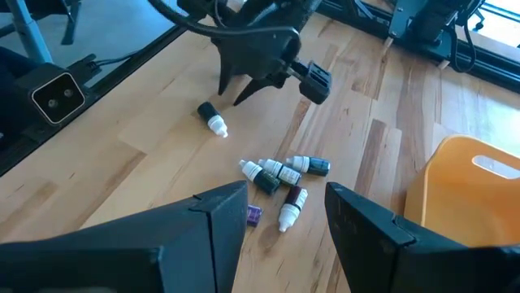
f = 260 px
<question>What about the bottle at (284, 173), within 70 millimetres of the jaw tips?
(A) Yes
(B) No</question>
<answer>B</answer>
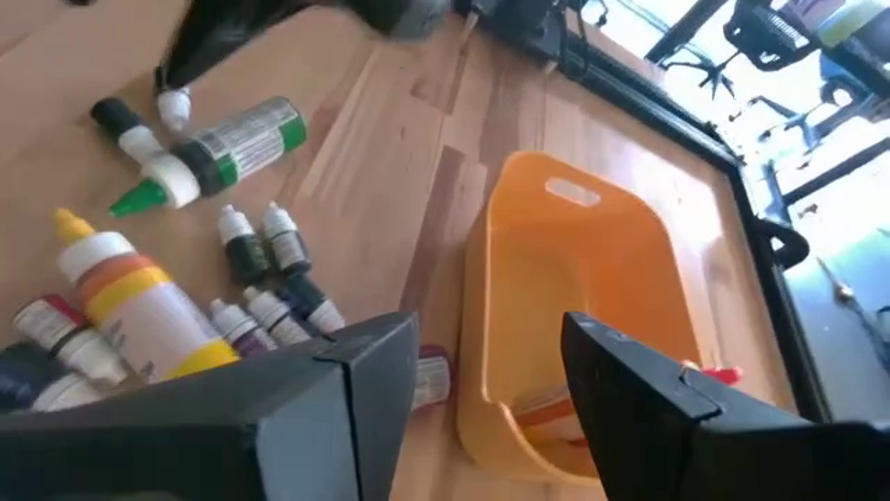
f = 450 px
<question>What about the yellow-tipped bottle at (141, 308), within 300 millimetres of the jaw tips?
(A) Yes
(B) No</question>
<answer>A</answer>
